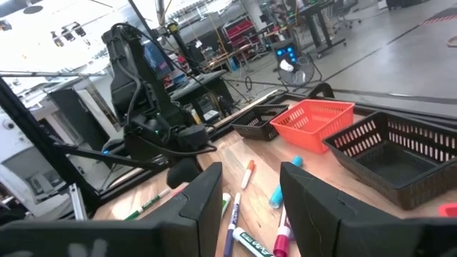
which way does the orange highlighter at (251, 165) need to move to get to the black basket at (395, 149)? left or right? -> right
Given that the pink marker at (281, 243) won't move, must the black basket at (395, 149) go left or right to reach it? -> left
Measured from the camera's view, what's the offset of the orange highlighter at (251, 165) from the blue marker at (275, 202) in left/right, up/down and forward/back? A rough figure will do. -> left 2 cm, up 4 cm, forward 14 cm
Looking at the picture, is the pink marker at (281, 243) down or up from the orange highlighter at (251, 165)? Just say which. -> down
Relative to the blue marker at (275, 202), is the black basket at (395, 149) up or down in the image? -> up
